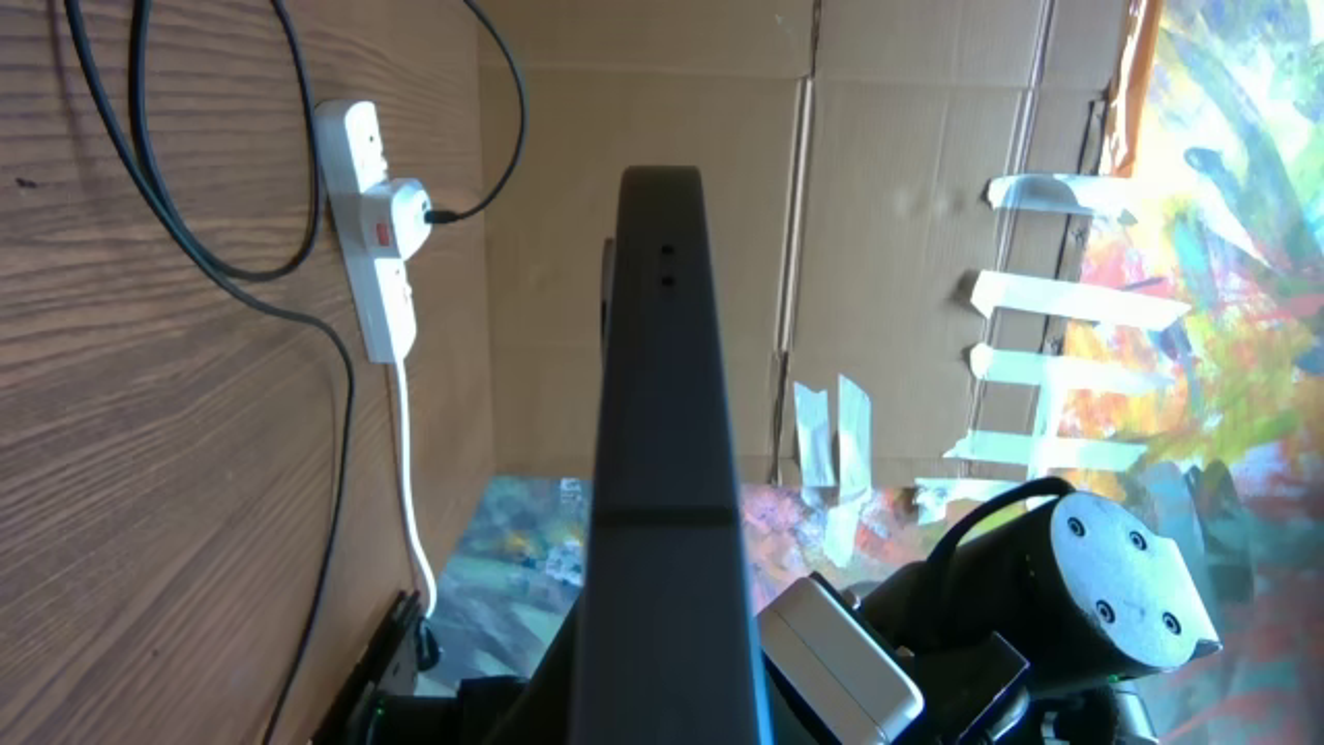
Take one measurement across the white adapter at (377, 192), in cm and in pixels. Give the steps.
Physical size ≈ 20.3 cm
Endpoints: (354, 101), (414, 338)
Size in the image = √((414 − 354)² + (338 − 101)²) = 244 px
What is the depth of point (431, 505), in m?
0.74
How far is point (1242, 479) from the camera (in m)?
1.12
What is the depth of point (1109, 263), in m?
1.00
